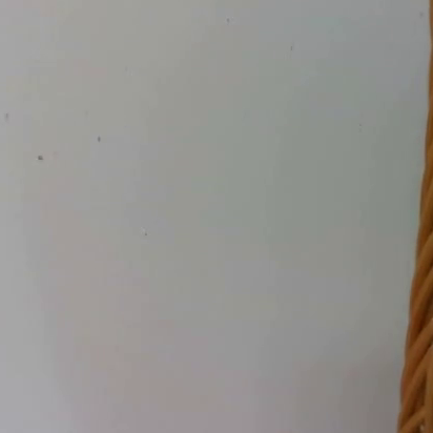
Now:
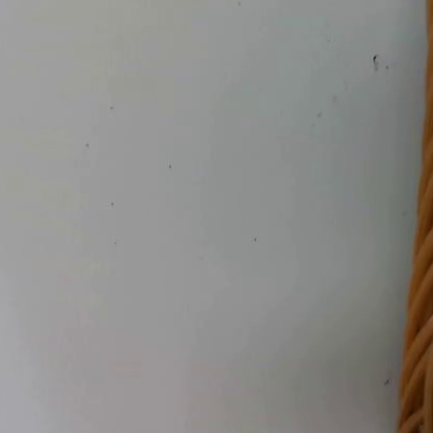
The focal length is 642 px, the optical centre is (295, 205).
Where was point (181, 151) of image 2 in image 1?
[299, 41]
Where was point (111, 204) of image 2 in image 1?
[242, 81]
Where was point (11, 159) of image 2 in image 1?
[167, 32]
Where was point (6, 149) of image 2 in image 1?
[164, 24]
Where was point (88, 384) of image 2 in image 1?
[218, 236]
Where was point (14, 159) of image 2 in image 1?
[169, 32]
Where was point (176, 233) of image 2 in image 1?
[292, 114]
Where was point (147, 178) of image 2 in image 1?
[271, 62]
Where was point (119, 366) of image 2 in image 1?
[242, 225]
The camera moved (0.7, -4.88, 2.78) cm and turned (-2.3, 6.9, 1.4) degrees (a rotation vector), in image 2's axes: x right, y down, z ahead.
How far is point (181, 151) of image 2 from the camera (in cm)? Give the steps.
Same point in image 1: (299, 41)
Lens distortion: small
With the camera's turn undone = (299, 41) rotated by (2.3, -6.9, -1.4) degrees = (217, 13)
Shift in y = 13 − 151 = -138 px
Pixels from centre = 13 − 205 = -192 px
Depth = (focal length × move down − pixels from centre × move ahead) / shift = (642 × (-4.88) − (-192) × 2.78) / (-138) = (-3132.96 − (-533.76)) / (-138) = -2599.2 / (-138) = 18.8 cm
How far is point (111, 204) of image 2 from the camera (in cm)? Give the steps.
Same point in image 1: (242, 81)
Lens distortion: small
With the camera's turn undone = (242, 81) rotated by (2.3, -6.9, -1.4) degrees = (159, 54)
Shift in y = 54 − 204 = -150 px
Pixels from centre = 54 − 205 = -151 px
Depth = (focal length × move down − pixels from centre × move ahead) / shift = (642 × (-4.88) − (-151) × 2.78) / (-150) = (-3132.96 − (-419.78)) / (-150) = -2713.18 / (-150) = 18.1 cm
